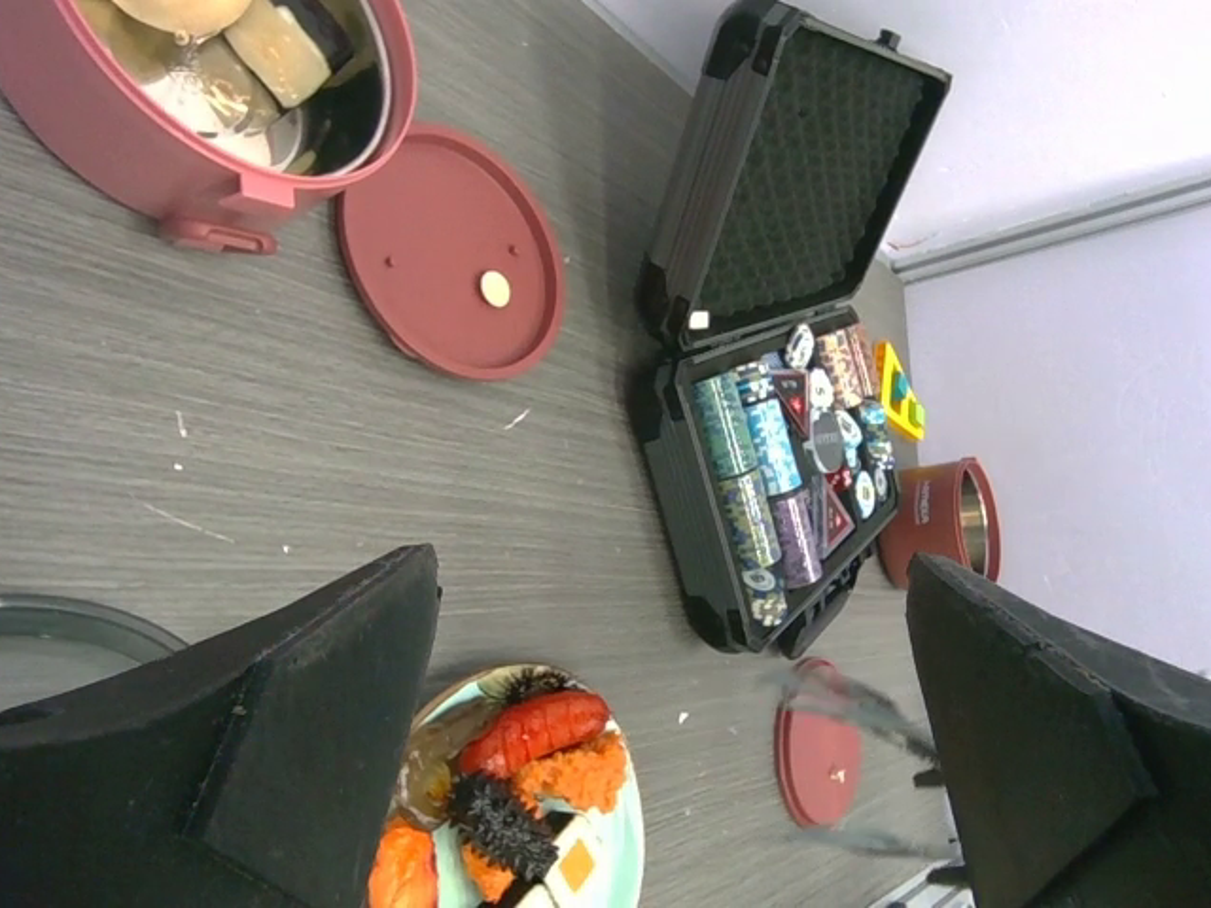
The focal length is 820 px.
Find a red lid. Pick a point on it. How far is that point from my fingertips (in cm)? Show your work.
Where the fingertips would meet: pixel (669, 557), depth ≈ 14.9 cm
Red lid: pixel (814, 738), depth ≈ 69.9 cm
Ahead = object depth − fingertip depth = 69.9 − 14.9 = 55.0 cm
Right of the fingertips ≈ 11.5 cm
Down from the fingertips ≈ 22.1 cm
Distance = √(ahead² + right² + down²) = √(55.0² + 11.5² + 22.1²) = 60.4 cm
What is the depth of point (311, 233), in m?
0.391
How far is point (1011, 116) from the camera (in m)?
0.796
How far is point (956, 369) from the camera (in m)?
1.053
